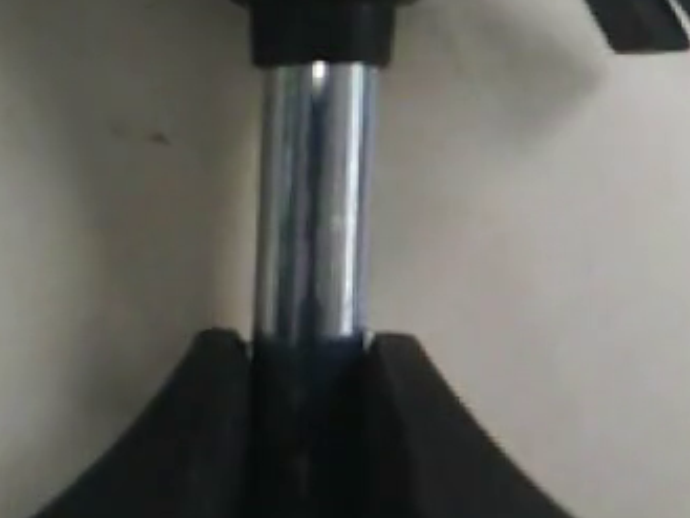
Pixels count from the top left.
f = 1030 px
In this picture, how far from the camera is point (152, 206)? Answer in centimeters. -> about 12 centimeters
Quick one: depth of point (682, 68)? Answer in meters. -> about 0.13 meters
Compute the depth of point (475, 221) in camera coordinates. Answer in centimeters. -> about 13 centimeters
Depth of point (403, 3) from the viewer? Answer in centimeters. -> about 10 centimeters
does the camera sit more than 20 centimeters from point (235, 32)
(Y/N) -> N
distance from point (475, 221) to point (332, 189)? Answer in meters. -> about 0.03 meters
